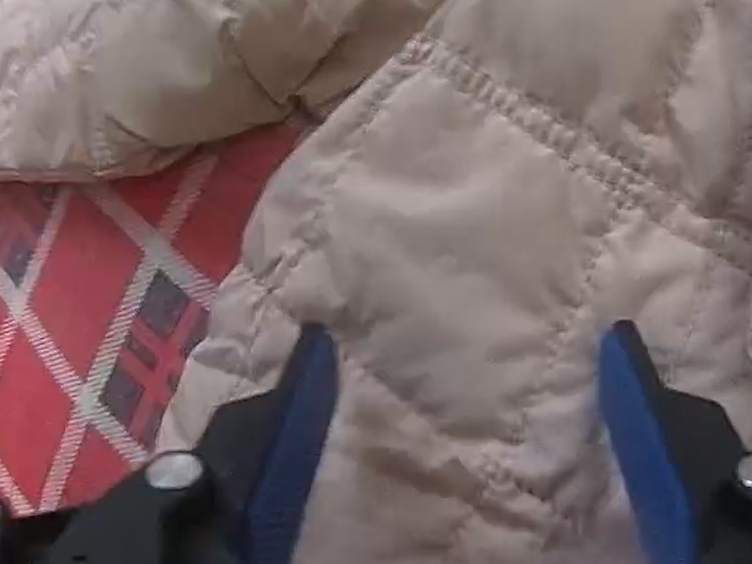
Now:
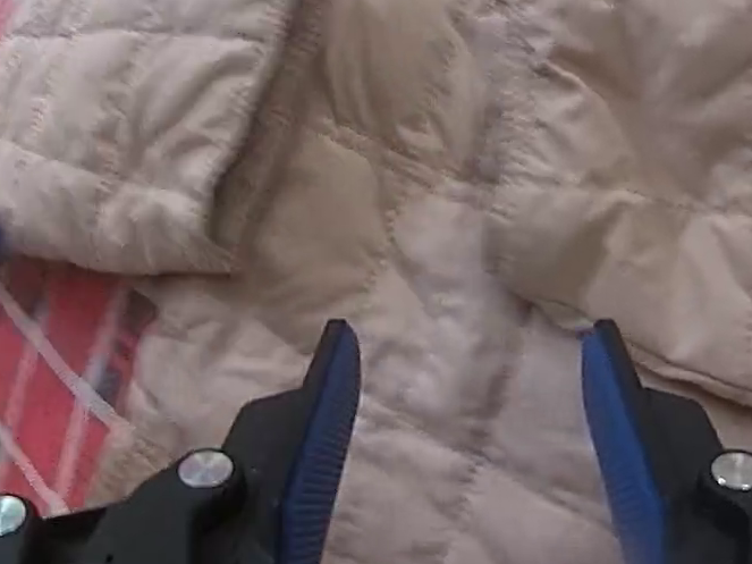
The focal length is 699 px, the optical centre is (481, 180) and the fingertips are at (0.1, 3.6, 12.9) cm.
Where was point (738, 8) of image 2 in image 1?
out of view
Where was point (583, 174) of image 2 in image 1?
out of view
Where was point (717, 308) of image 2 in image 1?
out of view
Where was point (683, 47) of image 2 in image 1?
out of view
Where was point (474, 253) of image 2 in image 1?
[723, 325]
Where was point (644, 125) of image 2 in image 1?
out of view
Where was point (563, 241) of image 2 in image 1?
out of view
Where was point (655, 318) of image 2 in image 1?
out of view
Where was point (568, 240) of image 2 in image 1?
out of view
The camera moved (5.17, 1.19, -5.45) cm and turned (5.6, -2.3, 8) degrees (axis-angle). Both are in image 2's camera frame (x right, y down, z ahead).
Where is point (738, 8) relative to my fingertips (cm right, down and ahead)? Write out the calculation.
Same point in image 1: out of view, so can't triangulate
Estimated depth ≈ 13.0 cm
Right of the camera ≈ 5.1 cm
Down from the camera ≈ -3.4 cm
Offset = (right, down, depth) − fingertips = (5.1, -3.4, 13.0) − (0.1, 3.6, 12.9) = (5.0, -7.0, 0.1) cm
Between the fingers? no
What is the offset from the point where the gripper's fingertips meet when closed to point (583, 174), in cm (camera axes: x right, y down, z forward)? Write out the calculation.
Same point in image 1: out of view, so can't triangulate
Estimated depth ≈ 13.7 cm
Right of the camera = (x − centre x) × depth ÷ focal length = (583 − 481) × 13.7 ÷ 699 = 2.0 cm
Down from the camera = (y − centre y) × depth ÷ focal length = (174 − 180) × 13.7 ÷ 699 = -0.1 cm
Offset = (right, down, depth) − fingertips = (2.0, -0.1, 13.7) − (0.1, 3.6, 12.9) = (1.9, -3.7, 0.8) cm
Between the fingers? no
